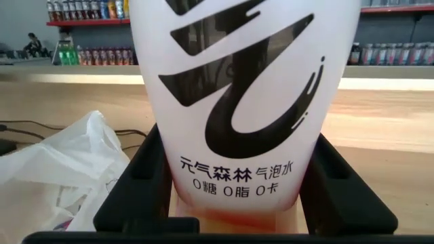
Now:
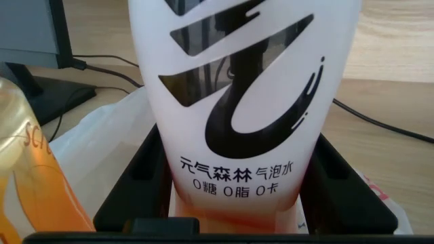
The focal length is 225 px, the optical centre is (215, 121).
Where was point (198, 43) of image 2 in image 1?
moved
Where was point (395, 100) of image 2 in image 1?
hidden
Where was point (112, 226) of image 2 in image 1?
on the gripper
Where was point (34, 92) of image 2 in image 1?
out of view
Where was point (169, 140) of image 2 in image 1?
on the gripper
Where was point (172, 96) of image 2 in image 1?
on the gripper
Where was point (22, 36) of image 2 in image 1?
out of view
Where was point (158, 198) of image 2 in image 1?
on the gripper
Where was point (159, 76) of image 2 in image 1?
on the gripper
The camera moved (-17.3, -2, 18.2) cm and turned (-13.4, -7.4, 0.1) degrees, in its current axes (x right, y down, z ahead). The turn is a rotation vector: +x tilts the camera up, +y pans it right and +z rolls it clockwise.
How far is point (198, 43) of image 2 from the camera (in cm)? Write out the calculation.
In image 1: it moved, so can't triangulate
Depth ≈ 5.2 cm
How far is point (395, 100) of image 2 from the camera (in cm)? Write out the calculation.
In image 1: hidden, so can't triangulate
Depth ≈ 31.0 cm
